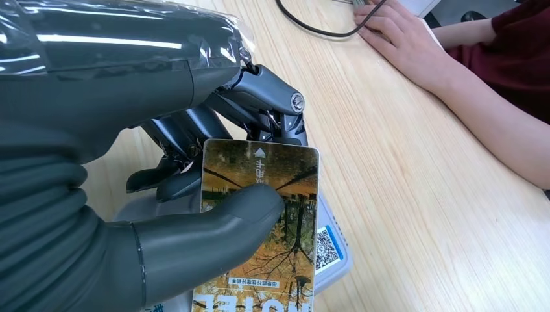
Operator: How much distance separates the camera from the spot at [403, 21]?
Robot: 37 centimeters
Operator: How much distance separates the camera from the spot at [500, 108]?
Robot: 36 centimeters
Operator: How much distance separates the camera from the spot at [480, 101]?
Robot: 37 centimeters
